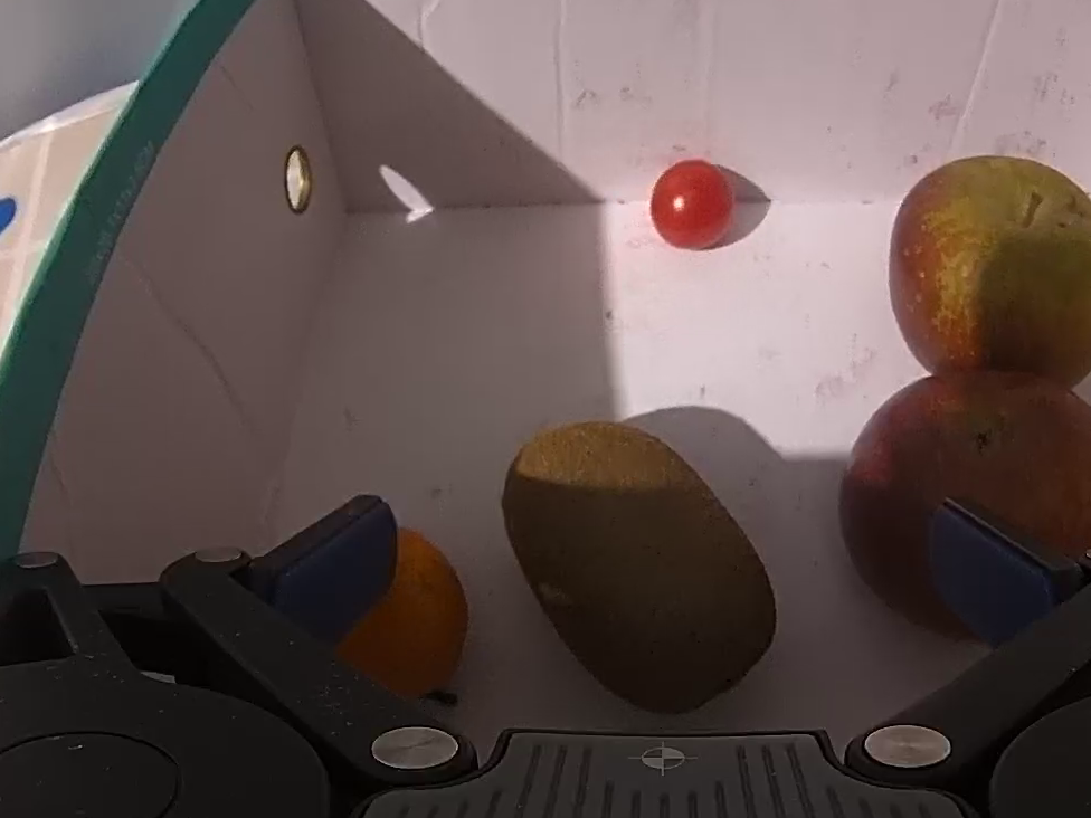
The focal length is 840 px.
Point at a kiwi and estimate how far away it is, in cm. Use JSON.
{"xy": [641, 566], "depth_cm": 16.1}
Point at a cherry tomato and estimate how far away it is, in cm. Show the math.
Location: (691, 202)
Opposite edges: (684, 249), (700, 160)
Size in pixels = sqrt((700 - 684)**2 + (249 - 160)**2) = 90 px
Actual size ~ 2.8 cm
Depth = focal length * actual size / size in pixels = 840 * 2.8 / 90 = 26.1 cm
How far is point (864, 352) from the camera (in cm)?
24.3
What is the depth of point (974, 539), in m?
0.12
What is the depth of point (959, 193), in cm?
20.8
